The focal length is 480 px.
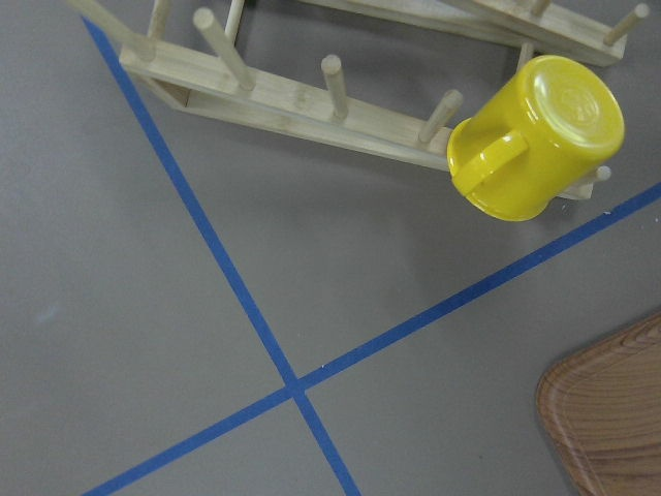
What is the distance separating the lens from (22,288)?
370mm

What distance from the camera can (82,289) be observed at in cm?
36.8

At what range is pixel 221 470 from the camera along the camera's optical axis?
362mm

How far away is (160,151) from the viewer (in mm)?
365

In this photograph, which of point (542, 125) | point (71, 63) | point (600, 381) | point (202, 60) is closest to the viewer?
point (542, 125)

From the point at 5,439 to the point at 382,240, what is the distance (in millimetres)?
331

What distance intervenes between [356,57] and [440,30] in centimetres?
6.4

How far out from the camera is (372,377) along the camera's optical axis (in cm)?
35.6

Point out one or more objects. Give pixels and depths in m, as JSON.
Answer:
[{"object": "wooden rack", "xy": [280, 98], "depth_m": 0.285}]

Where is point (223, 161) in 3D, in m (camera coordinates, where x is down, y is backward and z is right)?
(-0.067, -0.363, -0.081)

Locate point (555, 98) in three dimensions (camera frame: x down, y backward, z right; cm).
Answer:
(-7.6, -24.1, 11.3)

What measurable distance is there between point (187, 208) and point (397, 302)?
17.3 centimetres

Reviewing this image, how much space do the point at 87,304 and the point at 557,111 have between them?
0.34 m

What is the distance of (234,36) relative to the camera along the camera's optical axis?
35.8 centimetres

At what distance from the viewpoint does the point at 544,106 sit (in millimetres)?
237

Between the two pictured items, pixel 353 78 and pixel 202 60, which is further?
pixel 353 78

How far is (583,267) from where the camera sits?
0.35 metres

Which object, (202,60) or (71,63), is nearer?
(202,60)
